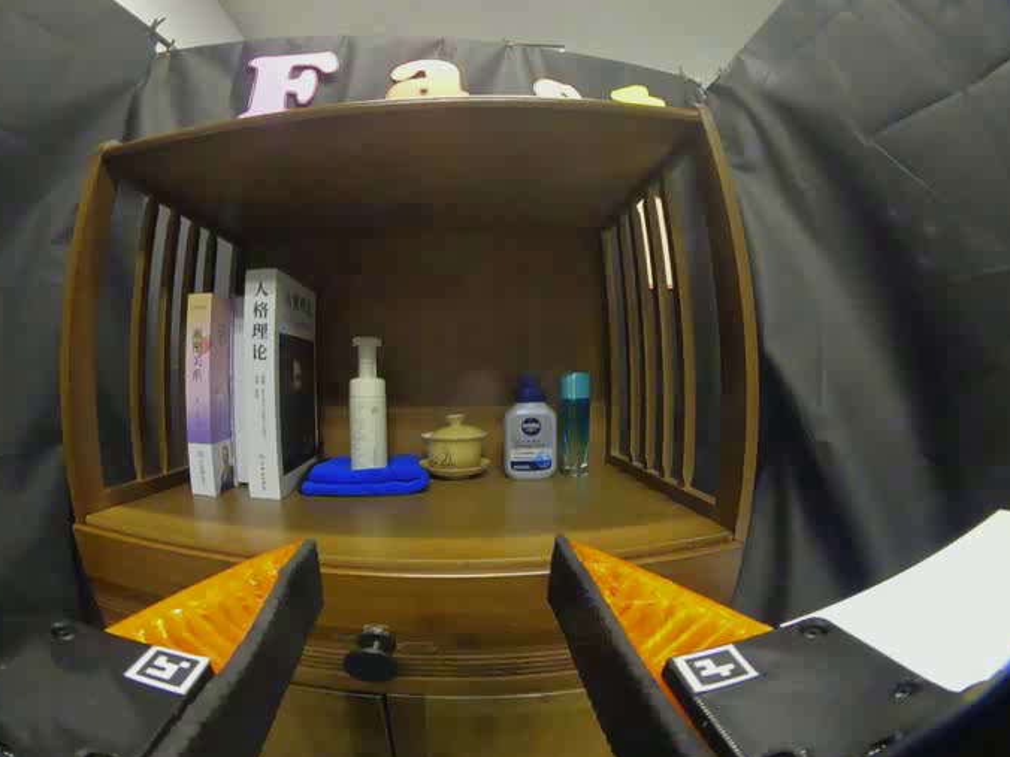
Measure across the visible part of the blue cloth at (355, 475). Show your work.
Physical size ~ 12.5 cm
Edge pixels: (306, 477), (426, 474)
Size in the image = sqrt((426 - 306)**2 + (477 - 474)**2) = 120 px
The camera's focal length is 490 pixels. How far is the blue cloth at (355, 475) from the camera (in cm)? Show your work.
Distance = focal length * physical size / size in the image = 490 * 12.5 / 120 = 51.0 cm
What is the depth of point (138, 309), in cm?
42.3
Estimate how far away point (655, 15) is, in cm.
179.4
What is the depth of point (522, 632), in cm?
28.5
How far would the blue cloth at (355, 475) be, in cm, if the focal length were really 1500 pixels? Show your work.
Distance = focal length * physical size / size in the image = 1500 * 12.5 / 120 = 156.2 cm
